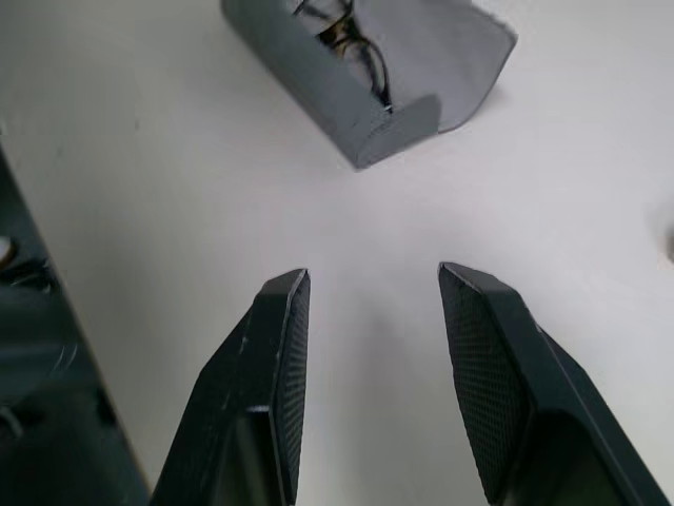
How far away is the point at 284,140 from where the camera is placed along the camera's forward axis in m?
0.214

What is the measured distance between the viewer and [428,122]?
0.222 metres

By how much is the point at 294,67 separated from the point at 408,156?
0.287 feet

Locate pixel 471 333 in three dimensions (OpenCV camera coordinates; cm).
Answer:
(2.5, 1.5, 7.6)

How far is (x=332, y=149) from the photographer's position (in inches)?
8.34

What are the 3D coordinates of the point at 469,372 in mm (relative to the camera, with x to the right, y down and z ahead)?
(26, 23, 78)

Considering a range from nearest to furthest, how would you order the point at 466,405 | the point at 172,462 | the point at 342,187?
the point at 172,462 → the point at 466,405 → the point at 342,187

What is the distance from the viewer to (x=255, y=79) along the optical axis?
237 millimetres

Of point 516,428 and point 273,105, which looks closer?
point 516,428

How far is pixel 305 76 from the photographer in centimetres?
23.4

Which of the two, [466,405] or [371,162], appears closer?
[466,405]

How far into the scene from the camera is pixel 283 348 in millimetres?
66

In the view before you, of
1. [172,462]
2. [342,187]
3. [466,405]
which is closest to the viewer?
[172,462]

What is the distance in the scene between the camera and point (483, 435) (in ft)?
0.230

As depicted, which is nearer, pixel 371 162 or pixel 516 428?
pixel 516 428

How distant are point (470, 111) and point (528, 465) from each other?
20.9cm

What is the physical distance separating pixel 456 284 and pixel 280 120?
164 millimetres

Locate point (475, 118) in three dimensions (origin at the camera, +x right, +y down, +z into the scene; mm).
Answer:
(79, -74, 229)

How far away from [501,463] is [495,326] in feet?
0.069

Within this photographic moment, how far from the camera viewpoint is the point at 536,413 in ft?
0.183

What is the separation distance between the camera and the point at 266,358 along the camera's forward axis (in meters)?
0.064

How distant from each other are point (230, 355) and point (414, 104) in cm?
19.6
